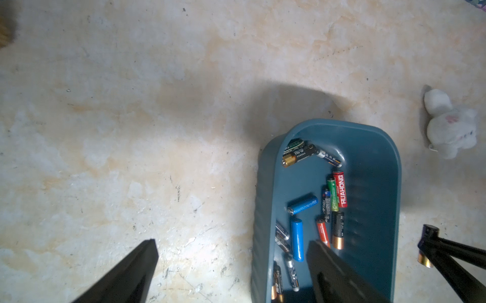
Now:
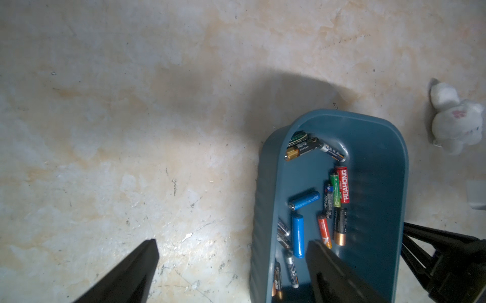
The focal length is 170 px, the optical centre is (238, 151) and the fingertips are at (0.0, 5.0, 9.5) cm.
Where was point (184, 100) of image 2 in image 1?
[187, 111]
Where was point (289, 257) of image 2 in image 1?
[289, 261]
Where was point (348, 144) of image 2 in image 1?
[344, 150]
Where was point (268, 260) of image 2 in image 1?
[267, 262]
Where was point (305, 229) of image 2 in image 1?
[304, 233]
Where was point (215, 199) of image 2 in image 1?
[217, 204]
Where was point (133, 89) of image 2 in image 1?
[139, 102]
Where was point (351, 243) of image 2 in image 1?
[350, 246]
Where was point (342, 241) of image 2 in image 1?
[341, 245]
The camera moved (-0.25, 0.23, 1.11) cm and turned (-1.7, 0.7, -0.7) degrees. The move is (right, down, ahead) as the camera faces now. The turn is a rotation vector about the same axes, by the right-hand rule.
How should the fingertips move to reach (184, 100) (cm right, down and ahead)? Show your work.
Match in image 1: (187, 111)
Lens distortion: small
Corrected for the turn = (187, 111) rotated by (1.7, -0.7, 0.7) degrees = (185, 105)
Disparity in y = 105 - 100 = 5 px, too small to triangulate
Depth: about 18.1 cm
Right of the camera: about -5.7 cm
Down from the camera: about -5.1 cm
Offset = (right, down, depth) - fingertips = (-5.7, -5.1, 18.1) - (0.0, 5.0, 9.5) = (-5.7, -10.1, 8.6) cm
Would closing now pinch that exact spot? no
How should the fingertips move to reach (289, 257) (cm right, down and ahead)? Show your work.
Match in image 1: (289, 261)
Lens distortion: small
Corrected for the turn = (289, 261) rotated by (1.7, -0.7, 0.7) degrees = (285, 254)
Disparity in x = 285 - 289 = -4 px, too small to triangulate
Depth: about 21.7 cm
Right of the camera: about 6.6 cm
Down from the camera: about 12.8 cm
Offset = (right, down, depth) - fingertips = (6.6, 12.8, 21.7) - (0.0, 5.0, 9.5) = (6.6, 7.8, 12.2) cm
Would closing now pinch that exact spot? no
